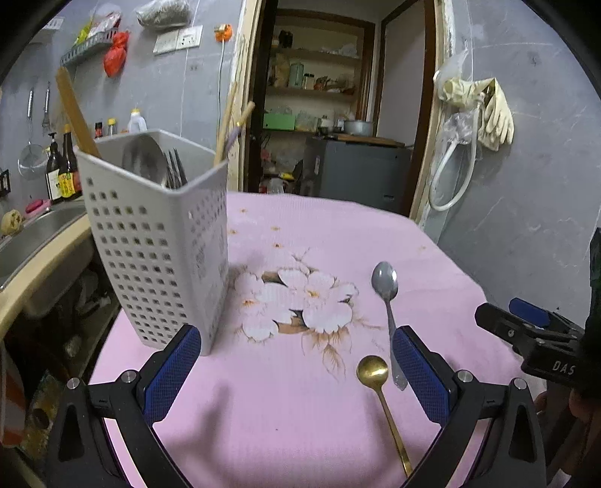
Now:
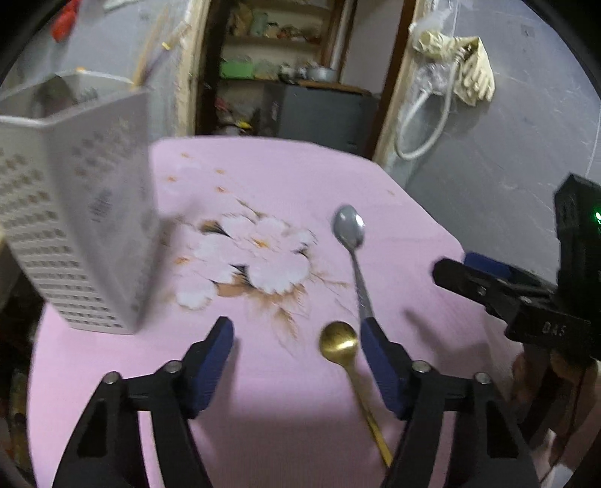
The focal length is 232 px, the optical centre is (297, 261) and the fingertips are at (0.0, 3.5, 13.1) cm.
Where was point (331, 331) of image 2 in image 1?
[367, 363]
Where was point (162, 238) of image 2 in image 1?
[230, 283]
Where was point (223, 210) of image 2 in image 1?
[281, 264]
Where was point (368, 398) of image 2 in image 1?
[394, 416]
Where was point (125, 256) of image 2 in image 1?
[209, 295]
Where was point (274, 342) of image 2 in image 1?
[323, 369]
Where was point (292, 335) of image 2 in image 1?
[337, 365]
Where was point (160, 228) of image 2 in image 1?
[228, 275]
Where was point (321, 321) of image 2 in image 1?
[360, 355]
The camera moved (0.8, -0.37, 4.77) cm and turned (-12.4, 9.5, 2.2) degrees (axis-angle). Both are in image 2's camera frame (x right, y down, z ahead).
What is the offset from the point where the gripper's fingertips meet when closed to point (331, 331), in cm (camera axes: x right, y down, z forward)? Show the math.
In image 1: (367, 363)
Lens distortion: too large to triangulate
Estimated depth ~ 14.4 cm
Right of the camera ~ 2.2 cm
Down from the camera ~ 4.5 cm
Offset = (right, down, depth) - fingertips = (2.2, 4.5, 14.4) - (0.0, 3.5, 13.1) = (2.2, 1.0, 1.3) cm
Between the fingers? maybe
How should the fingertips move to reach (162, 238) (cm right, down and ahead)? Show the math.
In image 1: (230, 283)
Lens distortion: too large to triangulate
Estimated depth ~ 18.5 cm
Right of the camera ~ -12.3 cm
Down from the camera ~ -2.1 cm
Offset = (right, down, depth) - fingertips = (-12.3, -2.1, 18.5) - (0.0, 3.5, 13.1) = (-12.3, -5.6, 5.4) cm
Between the fingers? no
